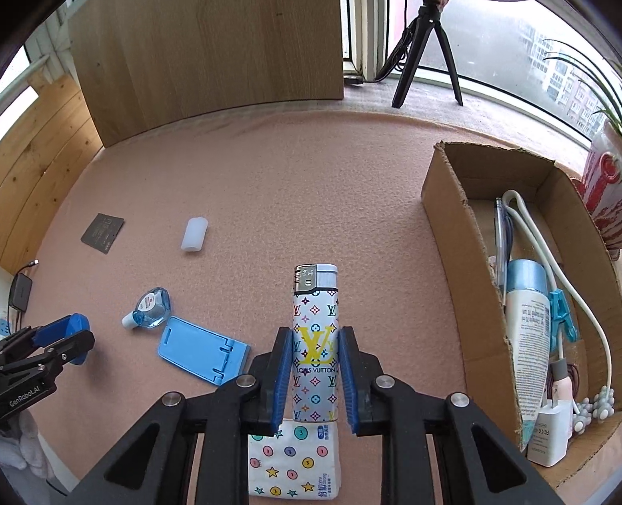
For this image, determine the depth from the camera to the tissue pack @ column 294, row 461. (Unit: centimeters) about 9.8 centimeters
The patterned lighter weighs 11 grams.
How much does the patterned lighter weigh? 11 grams
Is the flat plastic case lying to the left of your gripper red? No, the flat plastic case is light blue.
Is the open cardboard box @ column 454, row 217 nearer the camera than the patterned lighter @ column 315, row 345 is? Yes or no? no
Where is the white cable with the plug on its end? It is in the open cardboard box on the right.
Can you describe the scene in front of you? I'm looking down at a table with a pinkish-tan cover near a window, and a patterned lighter is between my gripper's fingers. A small bottle, a blue case, a white cap-like piece and a dark square lie to the left, with part of another black and blue gripper at the edge. On the right, an open cardboard box holds a tube, a white cable and other small things, with a potted plant behind it.
